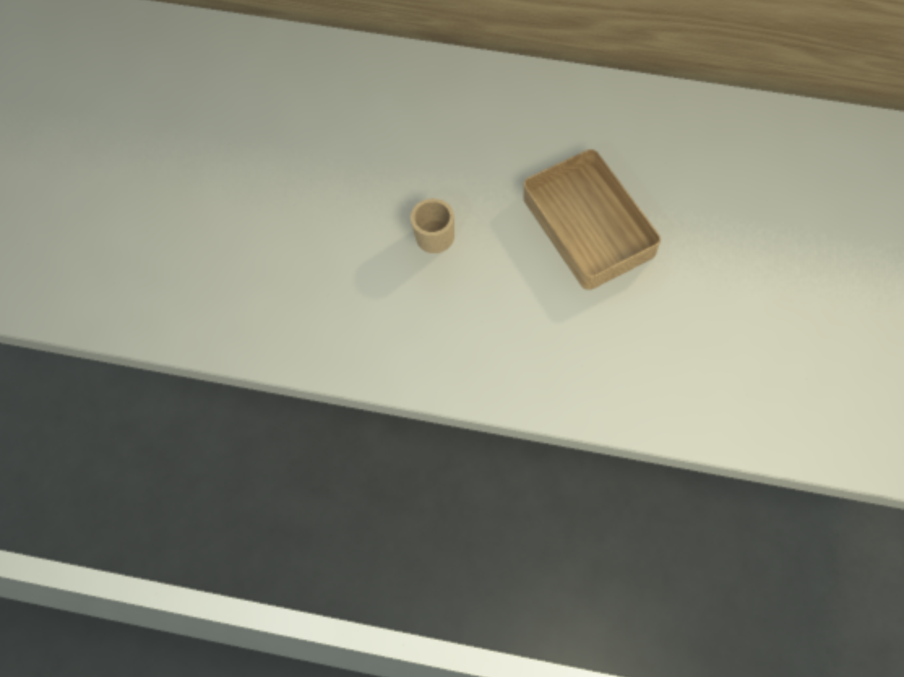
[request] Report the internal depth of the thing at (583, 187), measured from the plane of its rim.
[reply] 1.2 inches
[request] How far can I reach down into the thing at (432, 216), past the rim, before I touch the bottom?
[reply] 1.6 inches
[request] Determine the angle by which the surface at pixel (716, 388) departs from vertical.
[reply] 90°
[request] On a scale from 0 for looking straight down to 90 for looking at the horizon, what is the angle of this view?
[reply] 24°
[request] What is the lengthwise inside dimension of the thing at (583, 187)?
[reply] 6.0 inches
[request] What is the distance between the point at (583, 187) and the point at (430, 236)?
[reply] 8.4 inches
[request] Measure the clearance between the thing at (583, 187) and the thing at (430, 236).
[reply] 3.8 inches
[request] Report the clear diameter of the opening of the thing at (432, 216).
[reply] 1.6 inches
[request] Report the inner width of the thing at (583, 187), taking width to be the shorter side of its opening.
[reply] 4.0 inches
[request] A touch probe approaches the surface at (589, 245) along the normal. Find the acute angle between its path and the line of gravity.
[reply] 0°
